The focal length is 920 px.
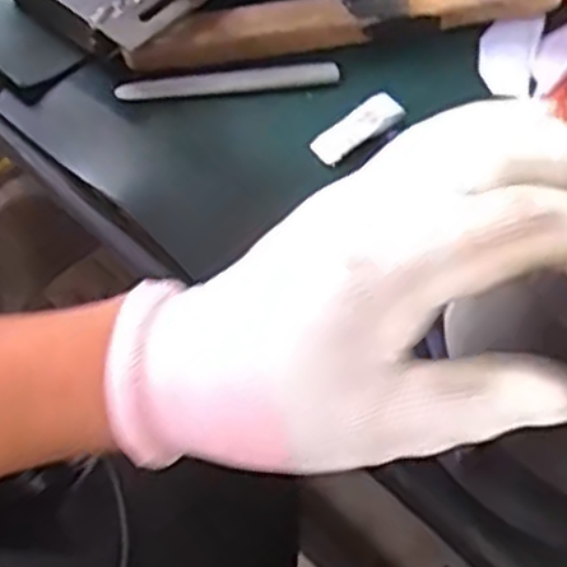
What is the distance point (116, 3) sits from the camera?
53.8 centimetres

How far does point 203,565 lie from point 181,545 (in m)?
0.024

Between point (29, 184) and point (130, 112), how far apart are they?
75.3cm

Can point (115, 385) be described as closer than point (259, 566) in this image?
Yes

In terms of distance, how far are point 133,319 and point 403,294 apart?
0.322 feet

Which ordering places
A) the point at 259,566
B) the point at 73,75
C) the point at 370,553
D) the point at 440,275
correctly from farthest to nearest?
the point at 370,553
the point at 259,566
the point at 73,75
the point at 440,275

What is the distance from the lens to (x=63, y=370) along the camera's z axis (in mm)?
300

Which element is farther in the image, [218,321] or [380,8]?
[380,8]

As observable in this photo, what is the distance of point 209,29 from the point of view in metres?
0.545

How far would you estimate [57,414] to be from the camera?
29.7 centimetres

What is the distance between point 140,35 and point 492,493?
0.320m

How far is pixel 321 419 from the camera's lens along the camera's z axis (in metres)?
0.271

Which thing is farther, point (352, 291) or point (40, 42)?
point (40, 42)

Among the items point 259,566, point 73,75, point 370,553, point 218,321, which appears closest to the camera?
point 218,321

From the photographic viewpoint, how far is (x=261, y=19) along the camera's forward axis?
55.2 cm

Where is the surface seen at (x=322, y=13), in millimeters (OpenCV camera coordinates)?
(24, -168, 563)

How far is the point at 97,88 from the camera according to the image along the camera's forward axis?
547 mm

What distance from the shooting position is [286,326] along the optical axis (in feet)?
0.873

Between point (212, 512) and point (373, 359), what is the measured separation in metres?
0.429

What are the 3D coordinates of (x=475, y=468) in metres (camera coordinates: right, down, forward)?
(0.089, 0.085, 0.432)

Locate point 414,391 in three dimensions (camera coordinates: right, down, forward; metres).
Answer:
(0.037, 0.031, 0.264)

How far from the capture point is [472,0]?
0.583 m

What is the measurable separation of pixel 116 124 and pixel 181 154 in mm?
43
